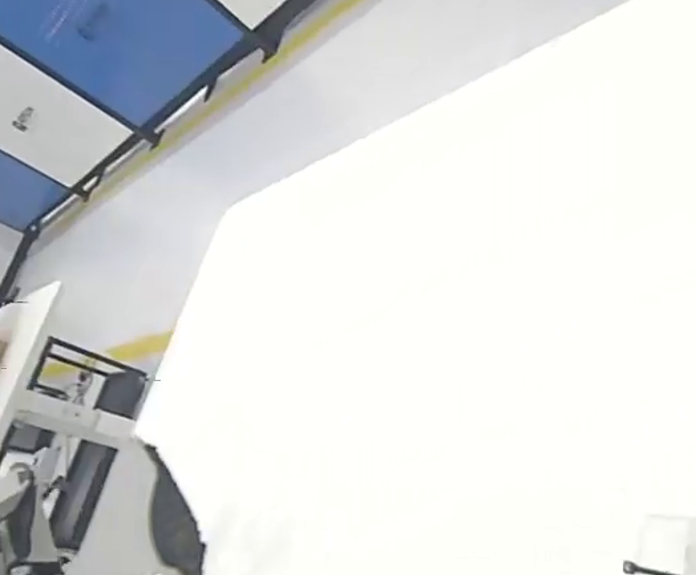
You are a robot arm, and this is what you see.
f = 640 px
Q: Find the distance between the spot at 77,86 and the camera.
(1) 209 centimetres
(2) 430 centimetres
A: 2
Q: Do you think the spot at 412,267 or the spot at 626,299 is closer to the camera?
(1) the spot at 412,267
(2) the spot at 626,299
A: 2
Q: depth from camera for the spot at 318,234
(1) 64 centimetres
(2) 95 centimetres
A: 1
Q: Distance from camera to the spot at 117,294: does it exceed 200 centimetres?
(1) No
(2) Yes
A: 2
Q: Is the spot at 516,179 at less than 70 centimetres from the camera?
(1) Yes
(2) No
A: 1
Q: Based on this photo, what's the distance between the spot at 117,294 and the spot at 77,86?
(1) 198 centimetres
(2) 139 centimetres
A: 2
